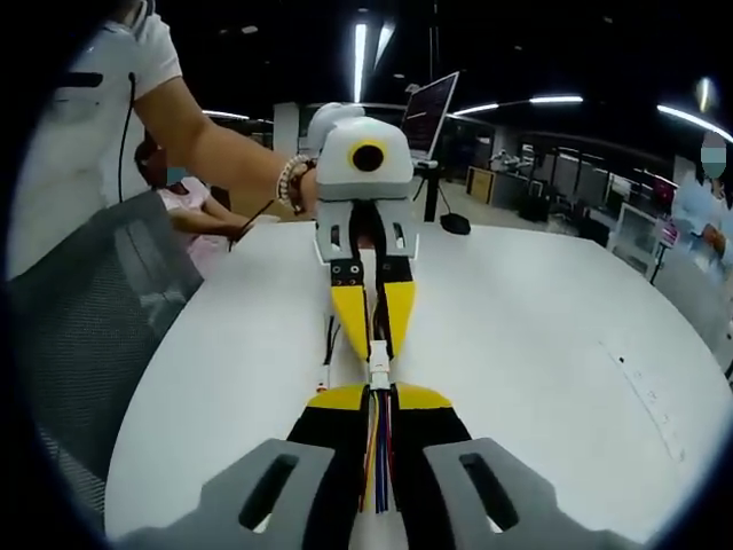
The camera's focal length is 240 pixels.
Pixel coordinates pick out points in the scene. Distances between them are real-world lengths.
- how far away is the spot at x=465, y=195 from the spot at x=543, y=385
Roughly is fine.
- 566 centimetres.
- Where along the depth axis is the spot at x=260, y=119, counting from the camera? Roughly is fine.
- 491 centimetres.
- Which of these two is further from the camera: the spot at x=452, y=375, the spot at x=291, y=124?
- The spot at x=291, y=124.
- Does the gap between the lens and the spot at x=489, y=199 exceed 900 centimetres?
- No.
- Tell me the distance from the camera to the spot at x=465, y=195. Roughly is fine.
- 510 centimetres.
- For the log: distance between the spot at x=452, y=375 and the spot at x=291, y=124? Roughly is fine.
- 688 centimetres.
